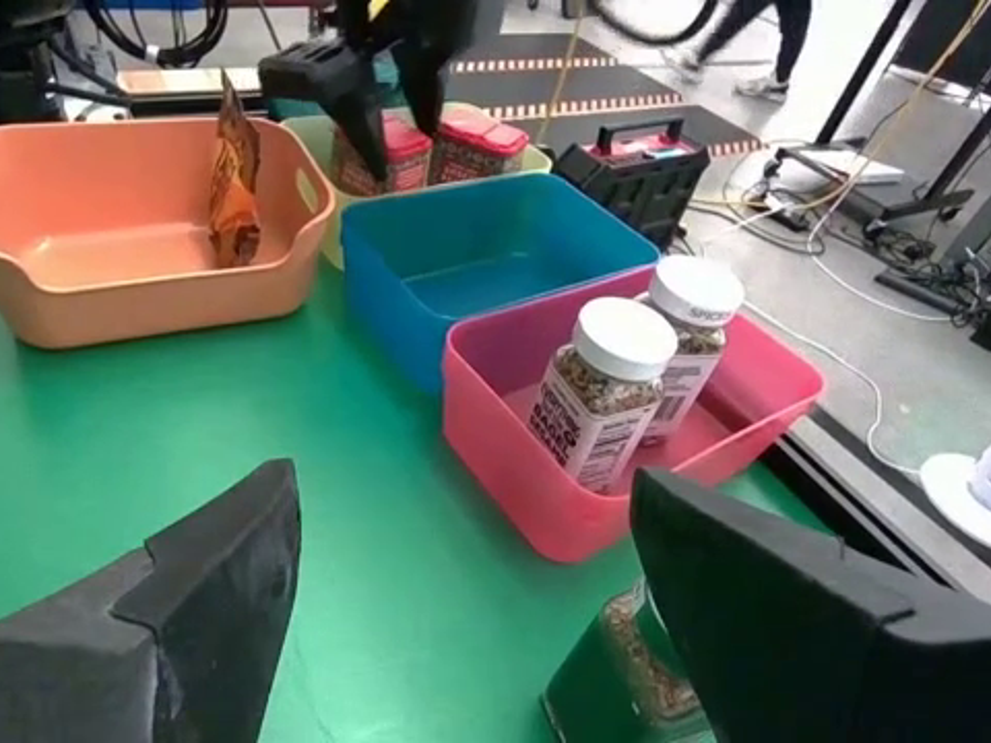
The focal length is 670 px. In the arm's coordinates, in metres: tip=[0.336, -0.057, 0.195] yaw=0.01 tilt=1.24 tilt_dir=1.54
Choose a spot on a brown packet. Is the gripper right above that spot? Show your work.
Brown packet: pixel (232, 209)
Going straight down, the gripper lands: below the picture
Offset right in the picture ≈ -0.111 m
Offset up in the picture ≈ 0.313 m
Picture right, in the arm's axes = (cos(yaw), sin(yaw)) = (cos(0.01), sin(0.01)) = (1.000, 0.010)
Picture up, in the arm's axes = (-sin(yaw), cos(yaw)) = (-0.010, 1.000)
Move = offset right × picture right + offset up × picture up = -0.111 × (1.000, 0.010) + 0.313 × (-0.010, 1.000) = (-0.114, 0.312) m
New position = tip + move = (0.336, -0.057) + (-0.114, 0.312) = (0.222, 0.255) m
Length of the move = √((-0.114)² + 0.312²) = 0.332 m
Lined up (within 0.02 m)? 0.332 ≥ 0.02, so no
